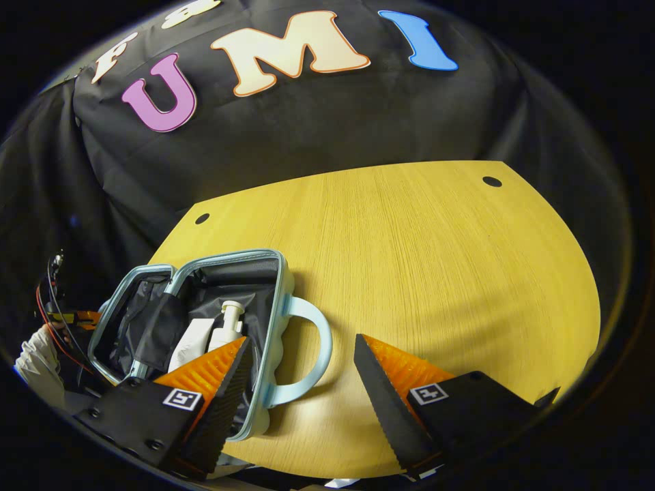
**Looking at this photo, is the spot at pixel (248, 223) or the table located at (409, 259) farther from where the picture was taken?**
the spot at pixel (248, 223)

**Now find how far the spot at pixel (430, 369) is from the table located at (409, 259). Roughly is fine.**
approximately 273 mm

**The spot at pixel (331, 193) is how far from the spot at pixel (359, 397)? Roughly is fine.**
approximately 500 mm

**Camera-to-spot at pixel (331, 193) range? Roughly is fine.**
approximately 548 mm

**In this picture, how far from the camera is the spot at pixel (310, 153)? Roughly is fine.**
approximately 586 mm

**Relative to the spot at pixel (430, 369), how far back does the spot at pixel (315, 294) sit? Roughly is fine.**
approximately 245 mm

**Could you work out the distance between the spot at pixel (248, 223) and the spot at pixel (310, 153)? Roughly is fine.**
approximately 294 mm

